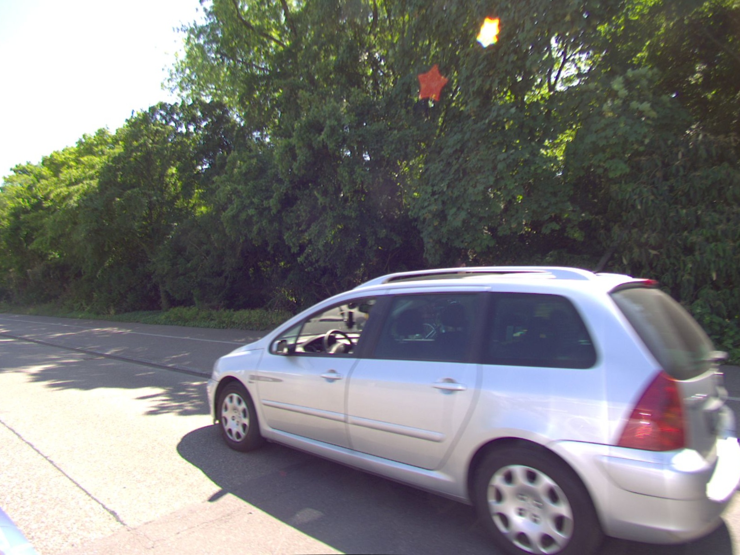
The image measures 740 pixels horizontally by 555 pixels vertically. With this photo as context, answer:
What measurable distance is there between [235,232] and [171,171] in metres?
12.4

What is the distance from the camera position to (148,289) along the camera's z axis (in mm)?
23425

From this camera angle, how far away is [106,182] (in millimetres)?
20102

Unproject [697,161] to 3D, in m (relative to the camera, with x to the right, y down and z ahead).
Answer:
(5.60, -1.93, 8.13)

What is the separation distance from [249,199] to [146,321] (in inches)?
221

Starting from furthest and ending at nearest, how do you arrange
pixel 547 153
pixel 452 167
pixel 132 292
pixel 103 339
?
1. pixel 132 292
2. pixel 103 339
3. pixel 452 167
4. pixel 547 153

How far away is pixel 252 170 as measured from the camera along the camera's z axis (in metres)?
13.0

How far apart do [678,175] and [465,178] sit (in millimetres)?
3597

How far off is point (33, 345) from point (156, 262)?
40.9 feet

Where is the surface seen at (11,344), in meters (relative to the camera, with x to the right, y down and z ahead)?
(-7.88, 1.43, 9.82)

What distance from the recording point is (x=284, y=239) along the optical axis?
56.2 feet

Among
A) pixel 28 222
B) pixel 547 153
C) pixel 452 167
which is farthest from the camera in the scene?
pixel 28 222

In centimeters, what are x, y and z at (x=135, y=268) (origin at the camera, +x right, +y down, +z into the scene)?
(-1177, -44, 2264)

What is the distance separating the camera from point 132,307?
2012 centimetres

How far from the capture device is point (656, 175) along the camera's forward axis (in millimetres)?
7980

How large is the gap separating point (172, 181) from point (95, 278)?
263 inches

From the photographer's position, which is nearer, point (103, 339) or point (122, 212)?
point (103, 339)

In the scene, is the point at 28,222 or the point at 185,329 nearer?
the point at 185,329

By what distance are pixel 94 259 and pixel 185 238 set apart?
425 inches

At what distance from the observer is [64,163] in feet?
85.3

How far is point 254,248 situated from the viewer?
20.8 metres

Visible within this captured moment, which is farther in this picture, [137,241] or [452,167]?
[137,241]

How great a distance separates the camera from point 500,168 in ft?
28.8
